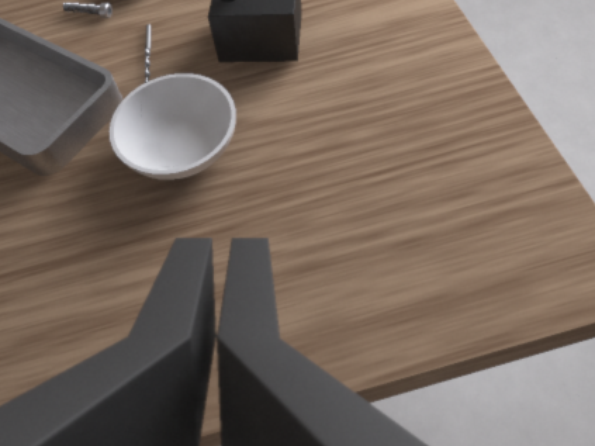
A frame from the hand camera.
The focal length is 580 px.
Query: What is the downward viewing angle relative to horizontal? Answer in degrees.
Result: 61
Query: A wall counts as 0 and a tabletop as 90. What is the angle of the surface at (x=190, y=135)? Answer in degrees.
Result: 90
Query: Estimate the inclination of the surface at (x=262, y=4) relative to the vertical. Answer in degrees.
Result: 90
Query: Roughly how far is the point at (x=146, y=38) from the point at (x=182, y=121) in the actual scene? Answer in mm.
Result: 99
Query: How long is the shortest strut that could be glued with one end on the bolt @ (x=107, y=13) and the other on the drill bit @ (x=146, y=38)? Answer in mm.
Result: 39
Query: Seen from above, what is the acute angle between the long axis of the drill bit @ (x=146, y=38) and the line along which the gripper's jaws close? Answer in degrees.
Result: 84
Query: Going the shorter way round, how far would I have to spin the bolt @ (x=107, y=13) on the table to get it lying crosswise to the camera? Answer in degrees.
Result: 13
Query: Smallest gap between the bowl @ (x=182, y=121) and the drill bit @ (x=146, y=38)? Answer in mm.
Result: 34
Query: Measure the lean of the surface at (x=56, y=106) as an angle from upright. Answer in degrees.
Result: 90
